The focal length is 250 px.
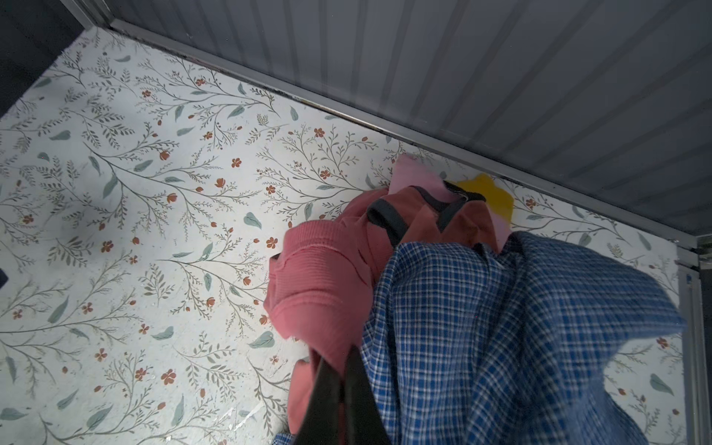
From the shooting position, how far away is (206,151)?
0.412 metres

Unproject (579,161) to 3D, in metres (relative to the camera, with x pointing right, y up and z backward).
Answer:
(0.368, 0.083, -0.390)

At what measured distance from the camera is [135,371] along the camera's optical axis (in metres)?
0.317

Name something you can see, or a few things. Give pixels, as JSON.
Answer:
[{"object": "paler pink cloth", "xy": [415, 177]}, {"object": "salmon-red cloth", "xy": [319, 281]}, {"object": "blue-and-white checked shirt", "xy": [500, 327]}]

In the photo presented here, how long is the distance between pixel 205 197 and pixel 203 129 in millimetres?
118

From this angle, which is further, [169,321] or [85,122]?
[85,122]

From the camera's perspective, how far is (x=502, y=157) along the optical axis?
444 mm

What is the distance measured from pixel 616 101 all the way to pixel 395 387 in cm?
40.0

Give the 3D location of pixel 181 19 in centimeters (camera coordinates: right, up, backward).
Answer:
(-29.7, 33.9, -45.5)

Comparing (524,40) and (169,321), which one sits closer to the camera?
(524,40)

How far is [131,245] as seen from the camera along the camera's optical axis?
36.3 centimetres

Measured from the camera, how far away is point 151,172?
15.63 inches

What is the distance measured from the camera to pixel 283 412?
1.021 ft

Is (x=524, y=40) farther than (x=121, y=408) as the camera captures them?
No

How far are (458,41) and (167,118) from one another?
46.4 centimetres

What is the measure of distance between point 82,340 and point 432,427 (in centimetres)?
43.2

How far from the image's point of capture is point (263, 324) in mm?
340

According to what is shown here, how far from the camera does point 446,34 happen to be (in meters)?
0.308
